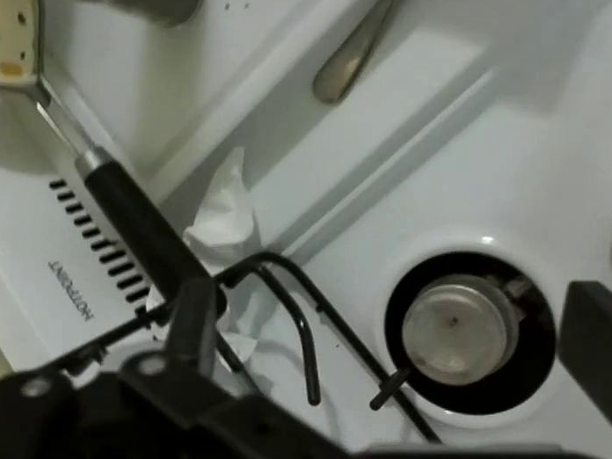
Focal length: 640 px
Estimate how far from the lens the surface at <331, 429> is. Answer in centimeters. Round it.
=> 43 cm
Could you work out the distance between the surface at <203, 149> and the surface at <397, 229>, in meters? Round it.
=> 0.13 m
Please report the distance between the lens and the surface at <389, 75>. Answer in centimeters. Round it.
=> 39 cm
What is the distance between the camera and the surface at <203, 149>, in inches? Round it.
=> 16 in
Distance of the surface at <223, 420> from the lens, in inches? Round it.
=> 4 in
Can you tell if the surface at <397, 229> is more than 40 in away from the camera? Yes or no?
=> no
